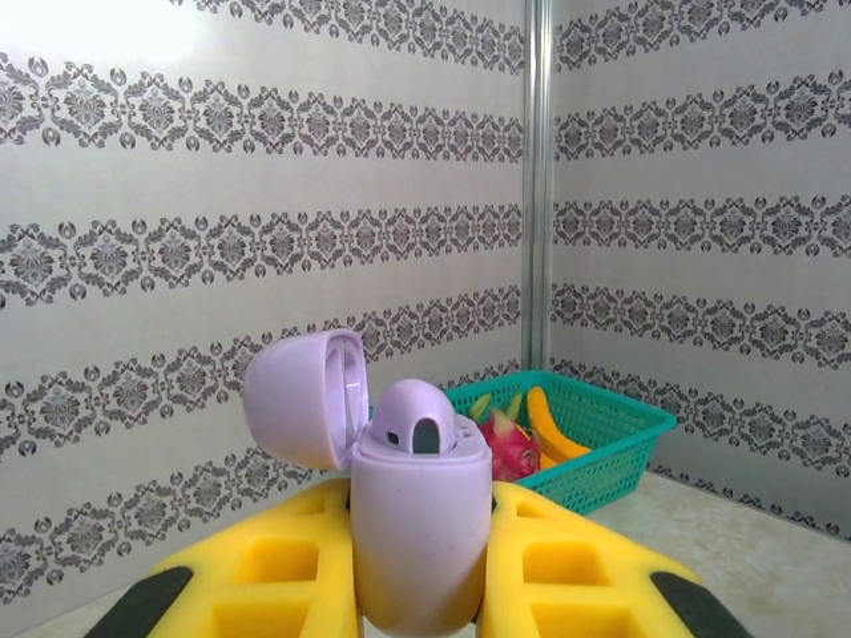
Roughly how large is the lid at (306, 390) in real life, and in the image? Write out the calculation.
Physical span ≈ 2.0 cm
Endpoints: (306, 335), (306, 465)
Span in the image = 465 - 335 = 130 px
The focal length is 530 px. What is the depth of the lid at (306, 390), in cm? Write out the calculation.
Distance from the camera = focal length · physical span / span in the image = 530 · 2.0 / 130 = 8.2 cm
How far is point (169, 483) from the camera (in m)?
0.555
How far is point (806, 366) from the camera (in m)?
0.636
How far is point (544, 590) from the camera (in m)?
0.064
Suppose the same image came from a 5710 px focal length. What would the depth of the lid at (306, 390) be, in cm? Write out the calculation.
Distance from the camera = focal length · physical span / span in the image = 5710 · 2.0 / 130 = 87.8 cm
